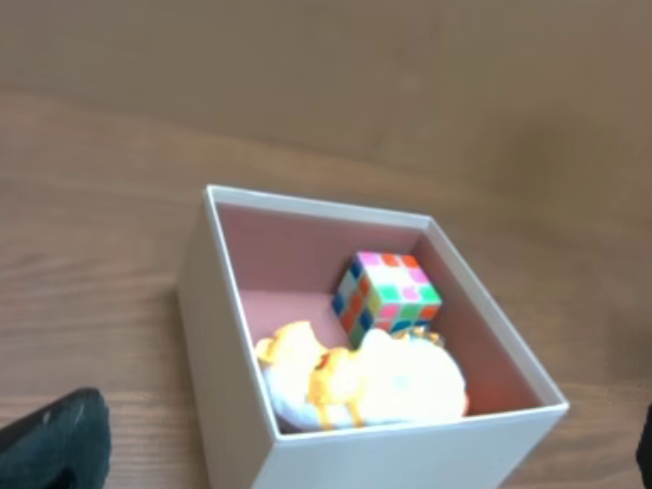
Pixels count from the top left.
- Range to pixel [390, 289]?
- 0.411 m
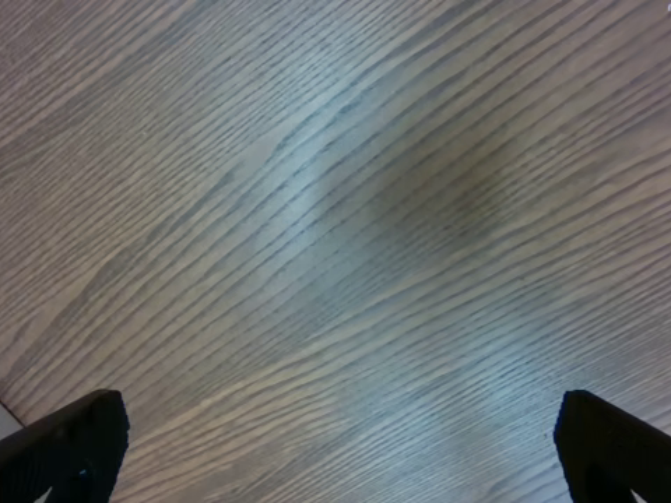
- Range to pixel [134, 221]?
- 0.298 m
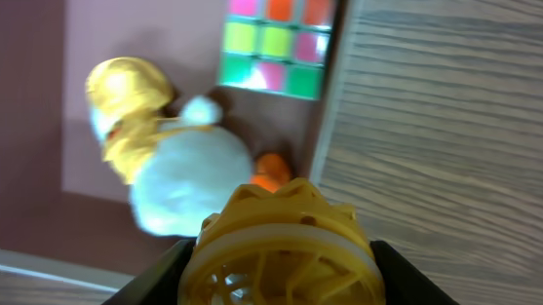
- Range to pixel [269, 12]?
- 0.168 m
